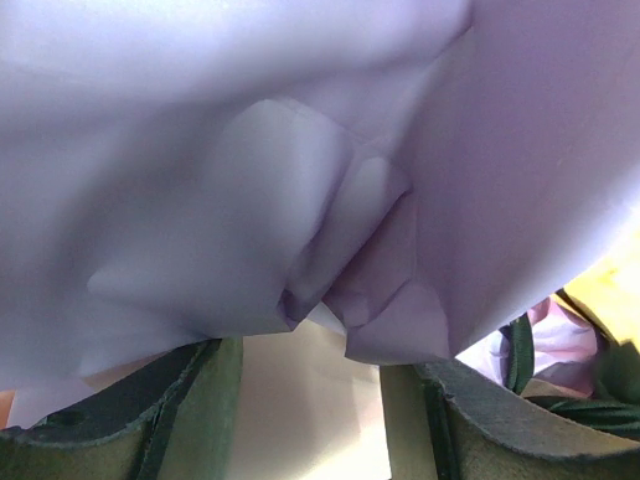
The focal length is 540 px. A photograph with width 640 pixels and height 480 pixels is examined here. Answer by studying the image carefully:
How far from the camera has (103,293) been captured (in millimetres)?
122

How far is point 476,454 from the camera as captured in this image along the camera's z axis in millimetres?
65

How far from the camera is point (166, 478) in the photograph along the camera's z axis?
70 mm

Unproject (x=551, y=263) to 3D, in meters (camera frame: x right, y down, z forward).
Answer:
(0.041, 0.004, 0.094)

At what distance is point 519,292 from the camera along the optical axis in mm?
97

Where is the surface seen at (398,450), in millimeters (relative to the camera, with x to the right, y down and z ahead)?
(17, 45, 114)

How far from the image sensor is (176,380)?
9.0cm

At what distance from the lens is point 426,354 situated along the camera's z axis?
4.12 inches

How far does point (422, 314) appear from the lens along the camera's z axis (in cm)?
11.0

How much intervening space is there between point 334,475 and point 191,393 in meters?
0.088

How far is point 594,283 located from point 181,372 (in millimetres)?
293

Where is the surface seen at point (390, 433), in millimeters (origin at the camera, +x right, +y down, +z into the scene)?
(16, 45, 124)

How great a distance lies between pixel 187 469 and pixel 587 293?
0.967 feet

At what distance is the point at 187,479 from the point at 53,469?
43mm

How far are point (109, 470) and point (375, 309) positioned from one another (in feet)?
0.243

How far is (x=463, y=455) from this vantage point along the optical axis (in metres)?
0.070

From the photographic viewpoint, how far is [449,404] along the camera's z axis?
0.268 feet

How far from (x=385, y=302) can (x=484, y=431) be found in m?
0.049
